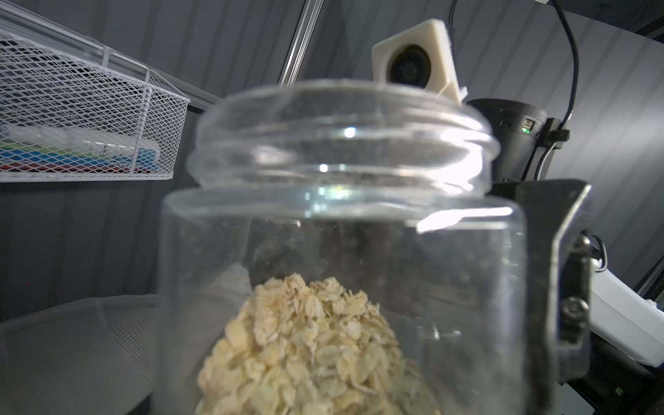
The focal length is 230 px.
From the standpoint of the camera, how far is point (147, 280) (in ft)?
1.786

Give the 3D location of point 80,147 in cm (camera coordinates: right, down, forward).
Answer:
(-27.2, -6.0, 25.2)

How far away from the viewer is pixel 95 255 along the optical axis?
409mm

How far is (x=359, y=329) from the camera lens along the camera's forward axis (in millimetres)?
66

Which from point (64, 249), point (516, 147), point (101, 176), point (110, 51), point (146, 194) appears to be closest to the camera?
point (516, 147)

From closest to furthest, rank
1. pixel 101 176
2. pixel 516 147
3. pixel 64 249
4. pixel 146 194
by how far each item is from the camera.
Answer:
pixel 516 147, pixel 101 176, pixel 64 249, pixel 146 194

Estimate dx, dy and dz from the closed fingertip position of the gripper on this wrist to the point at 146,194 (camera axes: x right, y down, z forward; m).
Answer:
(-0.350, -0.072, 0.345)

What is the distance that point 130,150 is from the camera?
0.291 metres

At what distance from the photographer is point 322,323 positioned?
0.219 feet

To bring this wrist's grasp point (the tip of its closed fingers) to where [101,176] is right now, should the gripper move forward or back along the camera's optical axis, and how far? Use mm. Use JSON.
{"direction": "forward", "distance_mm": 151}

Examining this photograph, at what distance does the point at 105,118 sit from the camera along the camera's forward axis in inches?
10.80

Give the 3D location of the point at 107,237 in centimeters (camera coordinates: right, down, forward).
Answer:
(-39.7, 5.1, 41.2)

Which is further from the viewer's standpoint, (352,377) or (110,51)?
(110,51)

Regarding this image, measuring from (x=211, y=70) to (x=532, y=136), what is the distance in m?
0.508

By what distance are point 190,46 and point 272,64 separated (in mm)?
234

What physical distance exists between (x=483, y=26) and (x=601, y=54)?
24.4cm

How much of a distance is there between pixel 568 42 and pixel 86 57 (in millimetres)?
853

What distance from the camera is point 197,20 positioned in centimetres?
38.3

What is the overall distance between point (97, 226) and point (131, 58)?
259 mm

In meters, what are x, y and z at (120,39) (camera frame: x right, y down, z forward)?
(-0.278, -0.206, 0.307)

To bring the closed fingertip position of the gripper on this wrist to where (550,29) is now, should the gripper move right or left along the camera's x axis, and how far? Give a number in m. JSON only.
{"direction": "right", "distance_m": 0.481}

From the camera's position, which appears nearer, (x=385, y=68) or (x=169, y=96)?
(x=385, y=68)

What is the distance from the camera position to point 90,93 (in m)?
0.259

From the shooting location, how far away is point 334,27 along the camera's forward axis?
2.042 feet

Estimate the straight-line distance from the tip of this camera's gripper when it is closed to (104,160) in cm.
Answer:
32.5

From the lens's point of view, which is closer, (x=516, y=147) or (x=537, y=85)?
(x=516, y=147)

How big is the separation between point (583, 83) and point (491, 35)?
8.63 inches
